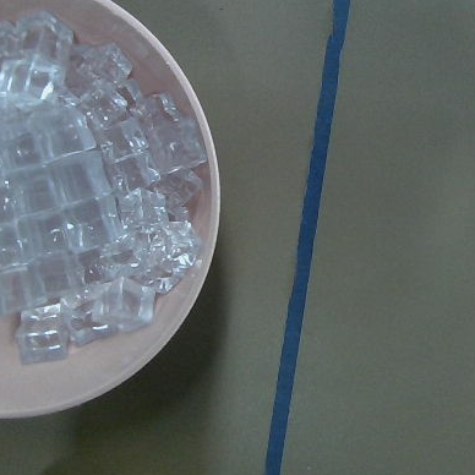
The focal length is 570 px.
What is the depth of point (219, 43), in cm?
34.3
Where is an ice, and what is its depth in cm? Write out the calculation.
Position in the image: (43, 332)
Endpoints: (16, 338), (68, 329)
Size in pixels = √((68 − 16)² + (338 − 329)²) = 53 px
Physical size ≈ 2.7 cm
Distance = focal length × physical size ÷ size in pixels = 570 × 2.7 ÷ 53 = 29.0 cm
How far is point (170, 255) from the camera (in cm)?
30.1
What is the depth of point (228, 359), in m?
0.351
